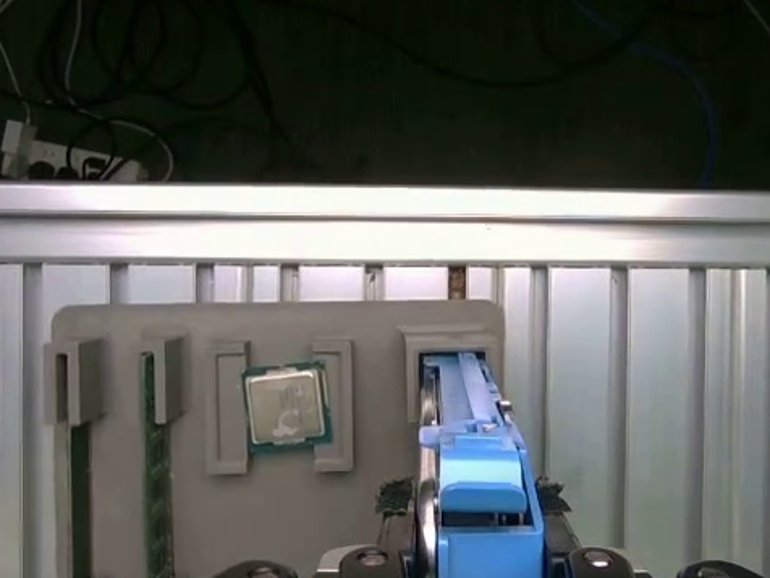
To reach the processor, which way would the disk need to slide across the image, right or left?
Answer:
Left.
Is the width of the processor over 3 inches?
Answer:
No.
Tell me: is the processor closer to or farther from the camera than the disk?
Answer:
Farther.
